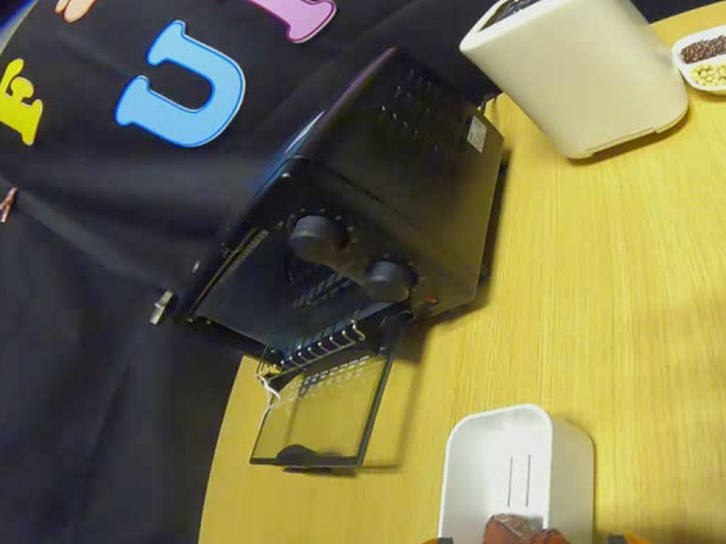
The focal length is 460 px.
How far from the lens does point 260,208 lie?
0.306 meters

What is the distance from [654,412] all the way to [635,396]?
1.6cm

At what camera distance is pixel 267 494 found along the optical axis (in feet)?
1.657

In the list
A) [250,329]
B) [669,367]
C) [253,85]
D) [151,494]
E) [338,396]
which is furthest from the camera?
[151,494]

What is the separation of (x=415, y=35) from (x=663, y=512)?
811 millimetres

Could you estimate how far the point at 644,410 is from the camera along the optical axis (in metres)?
0.188

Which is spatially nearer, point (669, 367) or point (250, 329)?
point (669, 367)

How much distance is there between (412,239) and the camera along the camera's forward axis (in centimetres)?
31.6

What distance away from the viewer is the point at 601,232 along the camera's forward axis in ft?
0.980

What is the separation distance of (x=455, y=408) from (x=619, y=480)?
14.6 cm

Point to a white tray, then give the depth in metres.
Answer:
[510,469], 0.216 metres

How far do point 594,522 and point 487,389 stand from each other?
0.444 ft

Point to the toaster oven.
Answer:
(356, 211)

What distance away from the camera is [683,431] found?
0.532 feet

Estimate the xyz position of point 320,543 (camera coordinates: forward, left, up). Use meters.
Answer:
(0.355, 0.061, -0.275)

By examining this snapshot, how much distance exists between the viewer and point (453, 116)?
421 millimetres

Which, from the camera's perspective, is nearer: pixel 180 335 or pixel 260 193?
pixel 260 193

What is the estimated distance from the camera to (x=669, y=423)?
0.171 m

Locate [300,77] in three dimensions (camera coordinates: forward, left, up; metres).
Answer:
(0.806, 0.152, 0.428)
